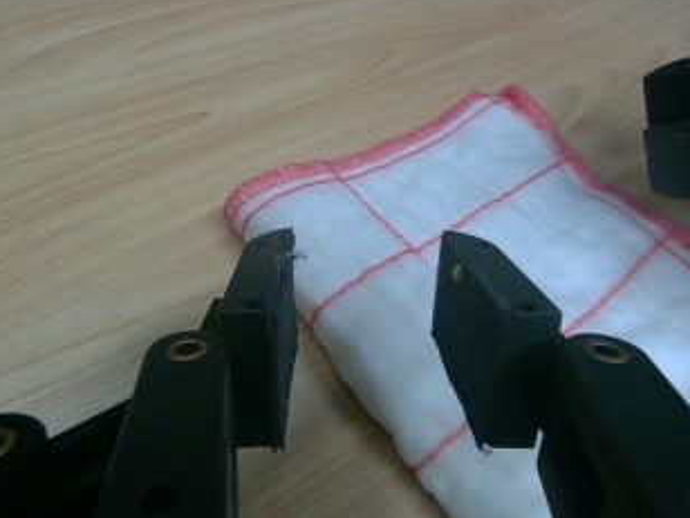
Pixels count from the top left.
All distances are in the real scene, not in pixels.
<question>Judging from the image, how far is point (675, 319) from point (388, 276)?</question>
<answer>The distance separating point (675, 319) and point (388, 276) is roughly 0.094m.</answer>
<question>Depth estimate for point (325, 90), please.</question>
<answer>Along the camera's viewing axis, point (325, 90) is 0.204m out.</answer>
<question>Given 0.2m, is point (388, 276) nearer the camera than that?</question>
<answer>yes</answer>
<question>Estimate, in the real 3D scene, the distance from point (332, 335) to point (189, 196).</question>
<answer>The actual distance between point (332, 335) and point (189, 196) is close to 0.072m.</answer>
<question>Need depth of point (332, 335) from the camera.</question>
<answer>Relative to the camera, point (332, 335) sits at a depth of 0.128m.</answer>
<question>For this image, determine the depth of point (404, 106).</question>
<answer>The depth of point (404, 106) is 0.208m.</answer>
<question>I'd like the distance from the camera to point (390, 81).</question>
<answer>From where the picture was taken, point (390, 81) is about 0.217m away.</answer>
